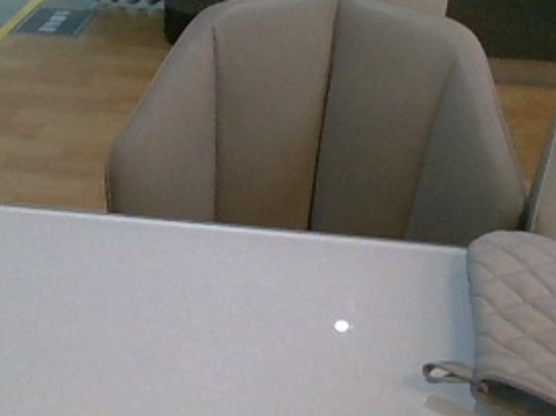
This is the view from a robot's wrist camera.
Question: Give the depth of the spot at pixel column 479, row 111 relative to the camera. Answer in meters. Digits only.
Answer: 0.927

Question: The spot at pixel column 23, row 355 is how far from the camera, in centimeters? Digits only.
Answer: 63.8

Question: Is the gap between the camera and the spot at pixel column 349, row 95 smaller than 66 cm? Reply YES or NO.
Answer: NO

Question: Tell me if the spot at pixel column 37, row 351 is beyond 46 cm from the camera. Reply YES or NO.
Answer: YES

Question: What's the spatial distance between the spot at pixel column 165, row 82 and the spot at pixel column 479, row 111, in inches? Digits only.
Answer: 13.7

